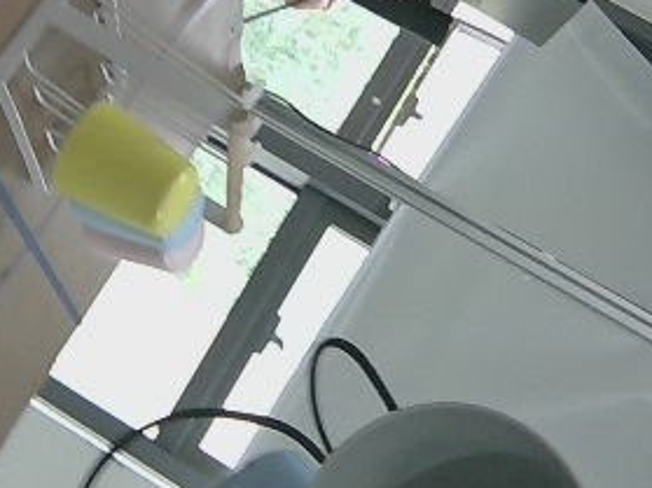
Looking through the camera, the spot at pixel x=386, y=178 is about 1.47 m away.
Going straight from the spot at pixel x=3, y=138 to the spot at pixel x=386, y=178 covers 0.72 m.
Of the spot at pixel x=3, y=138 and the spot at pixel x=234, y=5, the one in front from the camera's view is the spot at pixel x=3, y=138.
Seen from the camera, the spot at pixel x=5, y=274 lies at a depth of 1.03 m.
